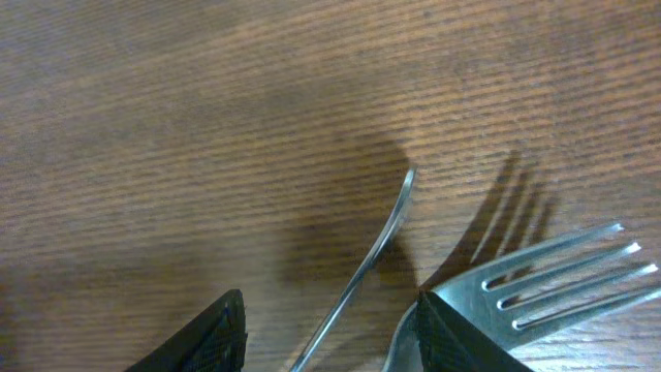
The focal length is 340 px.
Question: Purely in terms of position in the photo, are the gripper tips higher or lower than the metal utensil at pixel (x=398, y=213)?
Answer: lower

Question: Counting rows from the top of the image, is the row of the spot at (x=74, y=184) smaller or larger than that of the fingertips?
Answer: smaller

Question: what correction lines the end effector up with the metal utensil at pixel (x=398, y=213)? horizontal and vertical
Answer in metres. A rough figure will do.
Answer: 0.02 metres right and 0.02 metres up

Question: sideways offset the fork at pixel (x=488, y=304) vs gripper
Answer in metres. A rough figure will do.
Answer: 0.05 metres right

